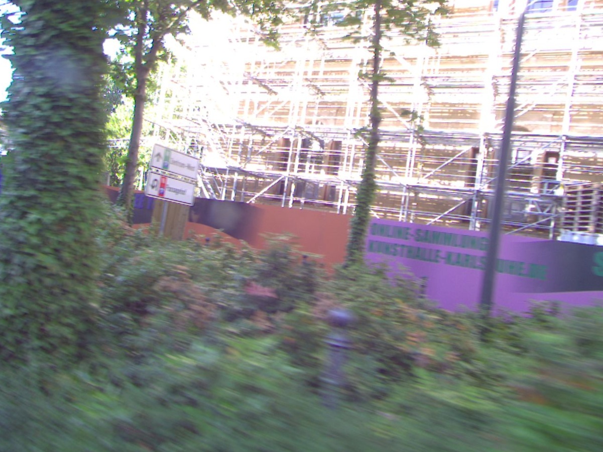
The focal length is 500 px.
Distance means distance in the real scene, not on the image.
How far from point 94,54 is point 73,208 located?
3.65ft

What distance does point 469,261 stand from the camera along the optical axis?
8770mm

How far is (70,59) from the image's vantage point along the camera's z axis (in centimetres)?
343

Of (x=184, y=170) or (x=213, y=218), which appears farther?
(x=213, y=218)

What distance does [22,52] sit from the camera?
3336 mm

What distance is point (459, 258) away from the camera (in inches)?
348

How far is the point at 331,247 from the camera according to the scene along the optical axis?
9.96 metres

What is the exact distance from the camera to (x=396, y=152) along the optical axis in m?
21.6

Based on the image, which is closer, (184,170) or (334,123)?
(184,170)

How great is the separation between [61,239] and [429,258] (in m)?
7.04

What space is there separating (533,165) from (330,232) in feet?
43.4

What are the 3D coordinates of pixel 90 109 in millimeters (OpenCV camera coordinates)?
(-1522, -811, 3504)

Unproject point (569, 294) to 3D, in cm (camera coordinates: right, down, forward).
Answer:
(418, 103, 795)

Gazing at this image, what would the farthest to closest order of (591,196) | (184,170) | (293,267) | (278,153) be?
(278,153)
(591,196)
(184,170)
(293,267)

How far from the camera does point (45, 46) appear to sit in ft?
11.1

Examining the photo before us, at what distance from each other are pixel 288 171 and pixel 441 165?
6352 millimetres

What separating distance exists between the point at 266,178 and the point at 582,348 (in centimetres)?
1893

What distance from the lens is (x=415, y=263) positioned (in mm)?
9192

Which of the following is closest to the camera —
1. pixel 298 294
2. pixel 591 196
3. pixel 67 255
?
pixel 67 255

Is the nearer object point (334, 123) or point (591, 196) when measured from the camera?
point (591, 196)

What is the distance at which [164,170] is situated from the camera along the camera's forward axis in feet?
33.4

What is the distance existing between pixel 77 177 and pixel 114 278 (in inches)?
77.3

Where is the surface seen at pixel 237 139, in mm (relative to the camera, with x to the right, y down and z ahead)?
(-3298, -4249, 25201)
